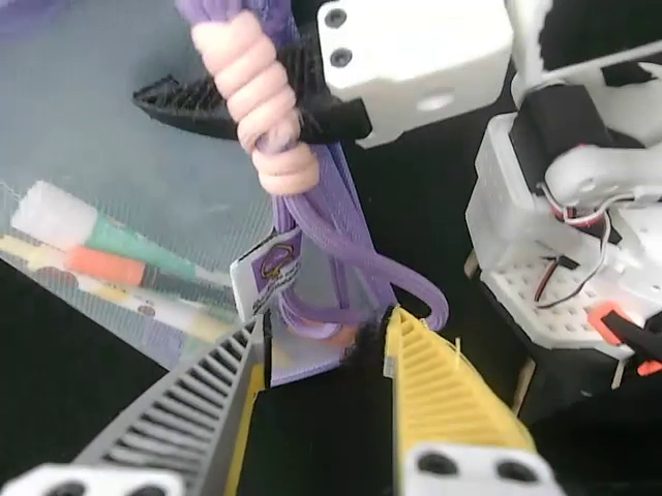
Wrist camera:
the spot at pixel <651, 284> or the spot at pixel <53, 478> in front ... the spot at pixel <53, 478>
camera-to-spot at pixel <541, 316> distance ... 26.0cm
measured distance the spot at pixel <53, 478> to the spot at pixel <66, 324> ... 29.5cm
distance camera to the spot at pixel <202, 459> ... 8.0cm
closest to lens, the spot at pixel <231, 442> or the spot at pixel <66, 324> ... the spot at pixel <231, 442>
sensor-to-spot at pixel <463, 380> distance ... 10.0cm
